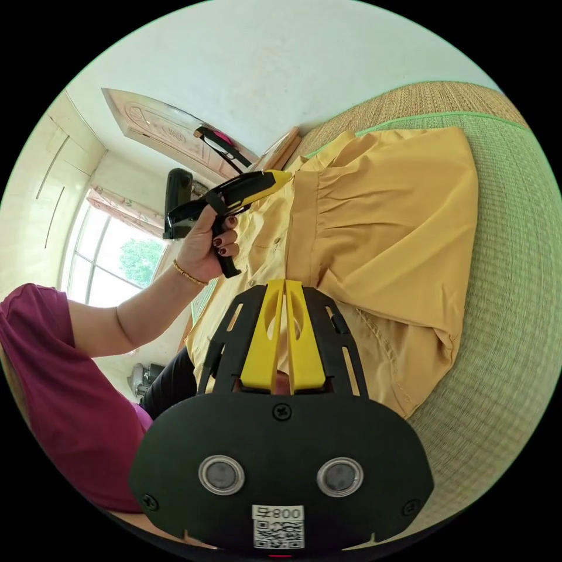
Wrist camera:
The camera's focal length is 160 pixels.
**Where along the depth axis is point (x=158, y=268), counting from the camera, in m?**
2.844m

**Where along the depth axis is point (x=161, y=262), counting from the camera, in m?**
2.833m

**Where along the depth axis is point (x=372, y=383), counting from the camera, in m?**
0.112m

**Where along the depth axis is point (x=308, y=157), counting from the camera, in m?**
0.483m

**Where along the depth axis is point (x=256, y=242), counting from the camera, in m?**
0.441m

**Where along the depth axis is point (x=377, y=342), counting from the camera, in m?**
0.131m

